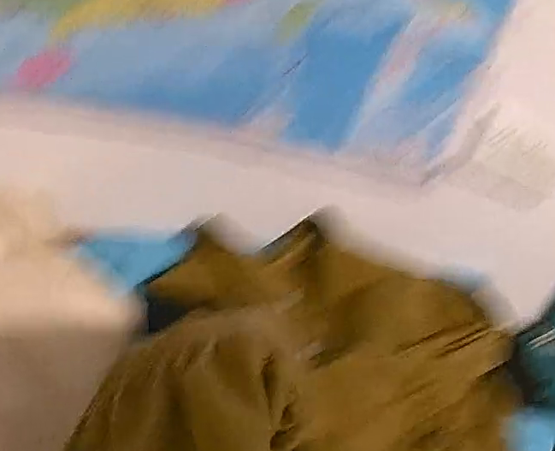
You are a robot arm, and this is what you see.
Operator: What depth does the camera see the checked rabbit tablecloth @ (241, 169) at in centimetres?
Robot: can't see any checked rabbit tablecloth
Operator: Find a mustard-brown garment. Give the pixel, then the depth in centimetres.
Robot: (392, 362), 43.1 centimeters
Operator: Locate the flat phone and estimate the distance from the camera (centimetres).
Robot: not in this picture
